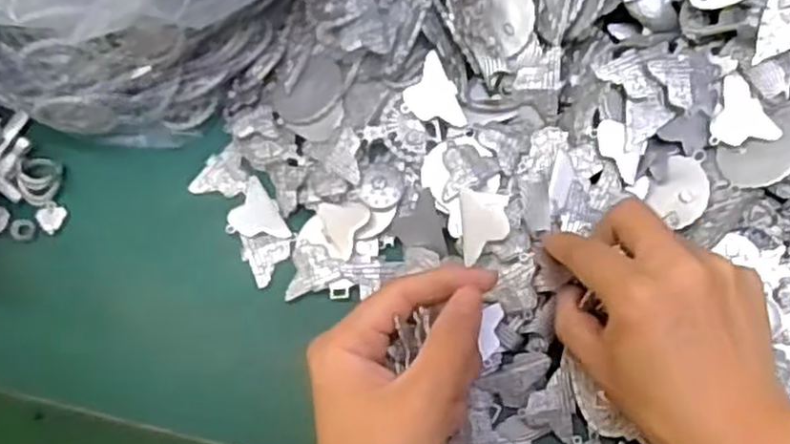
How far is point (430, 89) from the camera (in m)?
0.364
